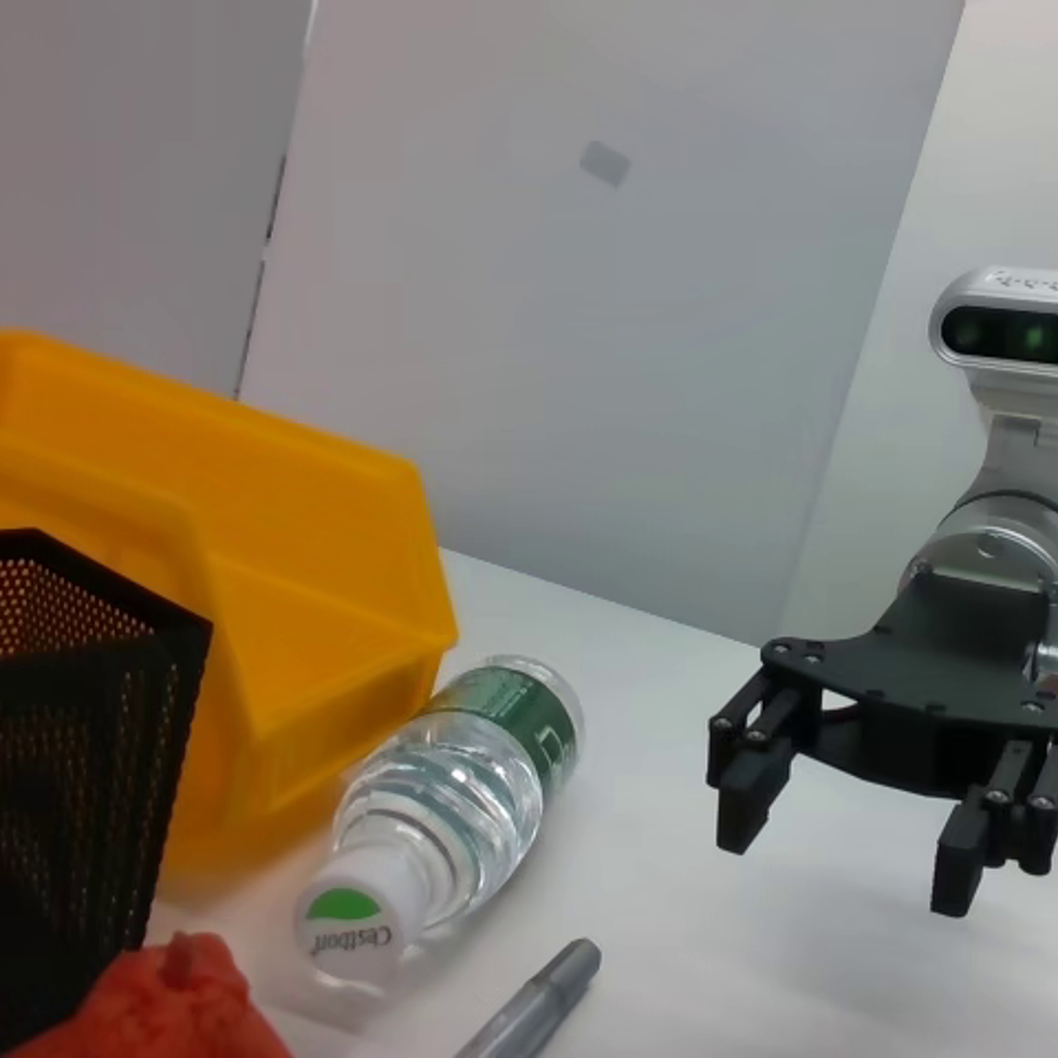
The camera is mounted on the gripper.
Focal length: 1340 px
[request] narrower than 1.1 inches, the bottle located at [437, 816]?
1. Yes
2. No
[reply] 2
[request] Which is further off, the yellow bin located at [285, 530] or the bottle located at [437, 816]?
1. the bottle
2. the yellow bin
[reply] 2
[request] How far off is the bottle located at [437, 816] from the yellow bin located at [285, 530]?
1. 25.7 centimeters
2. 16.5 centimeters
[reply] 2
